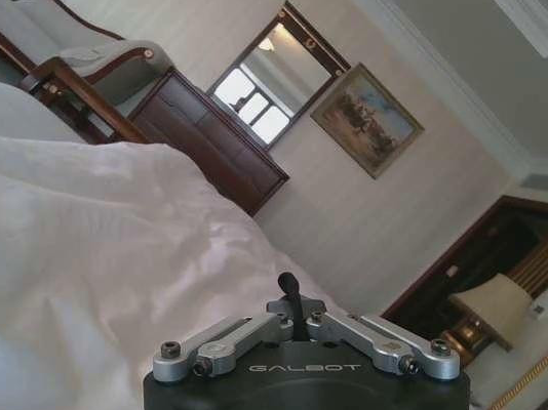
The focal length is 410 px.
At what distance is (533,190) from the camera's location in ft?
10.962

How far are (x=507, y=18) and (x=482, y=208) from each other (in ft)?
5.597

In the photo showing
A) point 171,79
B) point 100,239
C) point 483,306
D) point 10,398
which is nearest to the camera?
point 10,398

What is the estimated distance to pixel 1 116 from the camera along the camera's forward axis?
0.990 meters

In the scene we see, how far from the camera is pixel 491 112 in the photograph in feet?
11.477

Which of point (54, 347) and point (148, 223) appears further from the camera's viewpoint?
point (148, 223)

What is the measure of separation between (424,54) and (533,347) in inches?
93.82

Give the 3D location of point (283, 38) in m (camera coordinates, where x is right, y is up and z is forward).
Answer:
(0.079, 1.344, 3.294)

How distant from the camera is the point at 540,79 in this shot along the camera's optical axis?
2741mm

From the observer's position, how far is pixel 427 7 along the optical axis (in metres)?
3.017

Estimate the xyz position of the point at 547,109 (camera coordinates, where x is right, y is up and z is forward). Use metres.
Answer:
(1.968, 0.690, 2.927)

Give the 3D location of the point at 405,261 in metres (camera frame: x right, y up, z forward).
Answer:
(1.199, -0.519, 3.677)

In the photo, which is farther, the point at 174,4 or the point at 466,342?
the point at 174,4

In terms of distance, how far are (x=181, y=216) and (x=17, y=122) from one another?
58.8 centimetres

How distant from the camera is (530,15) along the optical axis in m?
2.468

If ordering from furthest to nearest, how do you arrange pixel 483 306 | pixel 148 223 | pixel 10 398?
1. pixel 483 306
2. pixel 148 223
3. pixel 10 398

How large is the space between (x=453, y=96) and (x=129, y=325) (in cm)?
370.6

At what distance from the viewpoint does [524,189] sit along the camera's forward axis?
11.287 ft

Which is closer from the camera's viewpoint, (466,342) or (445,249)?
(466,342)

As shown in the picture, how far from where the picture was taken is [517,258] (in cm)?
340.2

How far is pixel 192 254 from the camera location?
25.41 inches

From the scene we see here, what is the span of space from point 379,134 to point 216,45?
60.73 inches

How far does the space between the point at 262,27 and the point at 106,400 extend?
133.93 inches
